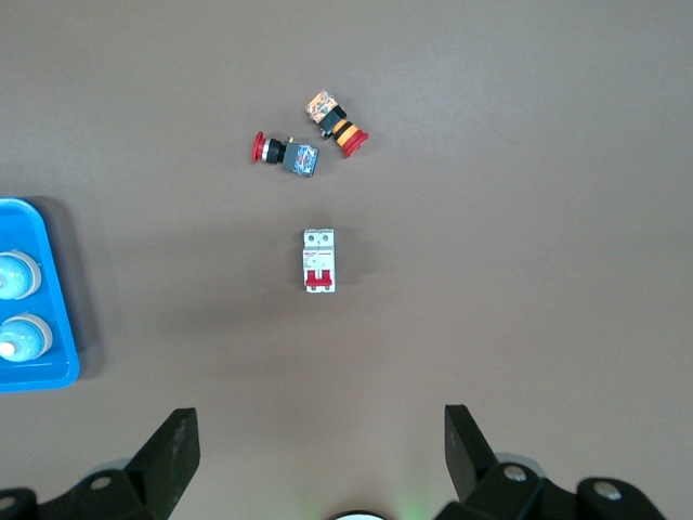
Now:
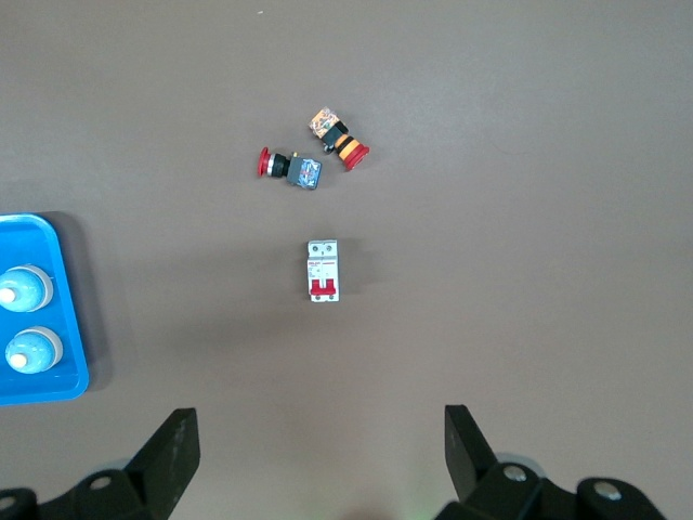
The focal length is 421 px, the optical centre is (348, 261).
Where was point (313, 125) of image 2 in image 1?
[310, 109]
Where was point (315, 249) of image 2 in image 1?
[311, 239]
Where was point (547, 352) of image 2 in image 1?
[545, 345]
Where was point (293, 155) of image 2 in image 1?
[289, 140]
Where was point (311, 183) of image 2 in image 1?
[307, 170]
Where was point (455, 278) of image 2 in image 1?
[454, 270]
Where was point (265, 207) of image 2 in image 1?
[260, 194]
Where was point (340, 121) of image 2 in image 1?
[338, 106]
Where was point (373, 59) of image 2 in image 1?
[373, 39]
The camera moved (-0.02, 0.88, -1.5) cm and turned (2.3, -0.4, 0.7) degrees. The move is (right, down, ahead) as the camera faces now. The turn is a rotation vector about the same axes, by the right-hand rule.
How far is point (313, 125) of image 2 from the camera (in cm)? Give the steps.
In image 1: (310, 109)
Lens distortion: small
Without the rotation = (310, 109) rotated by (-2.3, 0.4, -0.7) degrees = (312, 128)
Parallax in y = 128 - 125 = 3 px, too small to triangulate
Estimated depth ≈ 51.6 cm
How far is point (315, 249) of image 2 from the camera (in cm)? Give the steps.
In image 1: (311, 239)
Lens distortion: small
Without the rotation = (311, 239) rotated by (-2.3, 0.4, -0.7) degrees = (314, 256)
Parallax in y = 256 - 249 = 7 px, too small to triangulate
Estimated depth ≈ 52.8 cm
